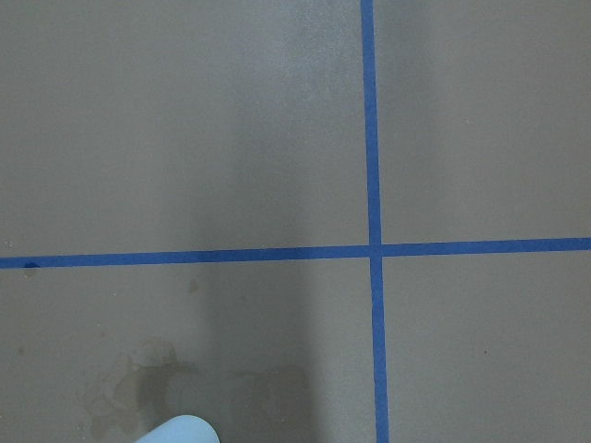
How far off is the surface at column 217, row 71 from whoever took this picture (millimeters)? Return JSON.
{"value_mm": 376}
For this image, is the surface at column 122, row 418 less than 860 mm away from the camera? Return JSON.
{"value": true}
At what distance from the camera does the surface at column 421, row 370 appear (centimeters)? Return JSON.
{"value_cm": 35.0}
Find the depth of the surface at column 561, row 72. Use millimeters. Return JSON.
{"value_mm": 346}
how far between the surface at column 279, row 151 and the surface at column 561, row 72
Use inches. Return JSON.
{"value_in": 9.3}
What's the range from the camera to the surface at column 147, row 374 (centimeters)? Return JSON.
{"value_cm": 37.3}
